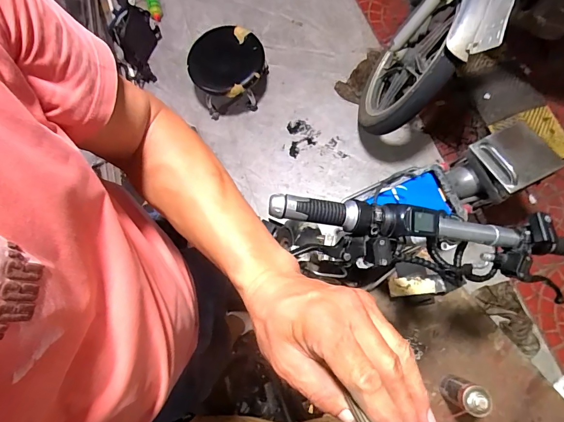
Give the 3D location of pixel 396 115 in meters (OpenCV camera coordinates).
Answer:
(0.386, -0.320, 1.227)

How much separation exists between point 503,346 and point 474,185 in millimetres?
529

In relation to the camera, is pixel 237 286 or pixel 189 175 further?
pixel 189 175

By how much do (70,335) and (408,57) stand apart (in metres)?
1.359

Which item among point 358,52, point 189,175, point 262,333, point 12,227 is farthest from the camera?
point 358,52

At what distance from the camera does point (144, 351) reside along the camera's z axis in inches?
13.67

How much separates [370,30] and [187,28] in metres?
0.889

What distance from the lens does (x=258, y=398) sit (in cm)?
127.8

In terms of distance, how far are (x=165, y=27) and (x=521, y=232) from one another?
1.802 meters

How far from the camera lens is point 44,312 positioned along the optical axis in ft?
0.781

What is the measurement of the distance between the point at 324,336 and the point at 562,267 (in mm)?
1529

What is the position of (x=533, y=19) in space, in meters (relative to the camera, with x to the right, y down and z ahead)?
(0.869, -0.665, 1.263)

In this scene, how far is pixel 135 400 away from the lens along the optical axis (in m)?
0.359

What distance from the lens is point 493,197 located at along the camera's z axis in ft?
3.979

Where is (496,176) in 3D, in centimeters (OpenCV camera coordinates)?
(64.8, -10.3, 110.3)

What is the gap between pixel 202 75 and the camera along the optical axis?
1.480m

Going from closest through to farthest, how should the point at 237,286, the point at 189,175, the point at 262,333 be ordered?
the point at 262,333 → the point at 237,286 → the point at 189,175

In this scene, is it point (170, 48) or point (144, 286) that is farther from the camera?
point (170, 48)

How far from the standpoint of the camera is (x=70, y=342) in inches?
10.90

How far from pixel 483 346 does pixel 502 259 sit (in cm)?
46.3

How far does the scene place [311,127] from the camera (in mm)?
1579

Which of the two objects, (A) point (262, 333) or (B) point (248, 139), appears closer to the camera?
(A) point (262, 333)

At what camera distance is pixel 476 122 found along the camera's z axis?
5.250 ft
